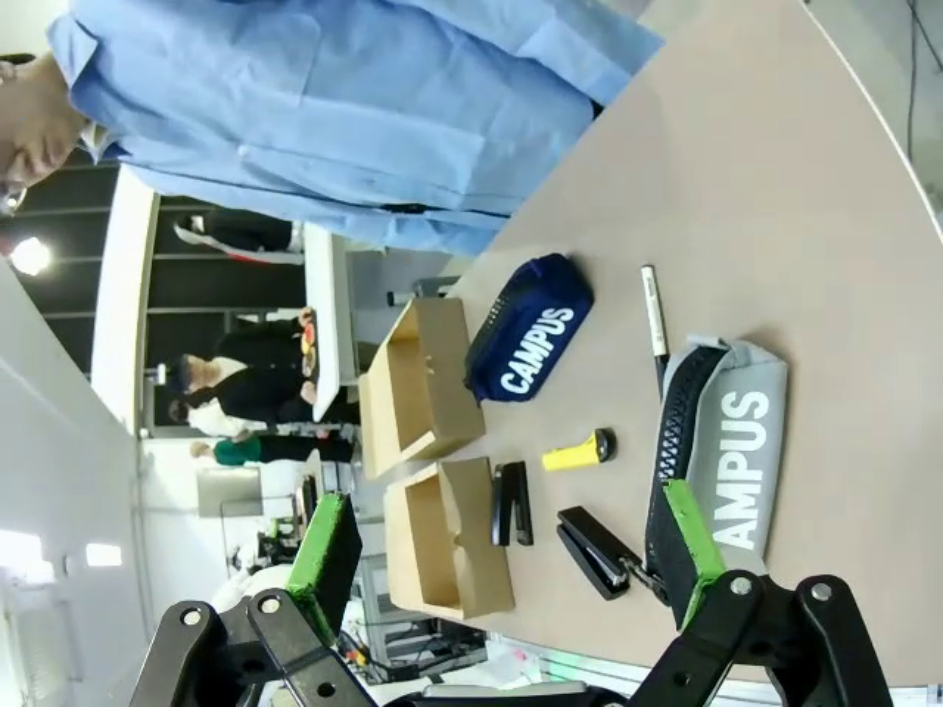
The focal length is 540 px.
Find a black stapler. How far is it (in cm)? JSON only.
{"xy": [509, 485], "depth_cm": 72.5}
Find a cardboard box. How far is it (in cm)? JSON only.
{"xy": [404, 411], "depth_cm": 99.8}
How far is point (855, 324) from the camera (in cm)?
31.2
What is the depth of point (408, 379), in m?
1.029
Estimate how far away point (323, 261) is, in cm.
228.9
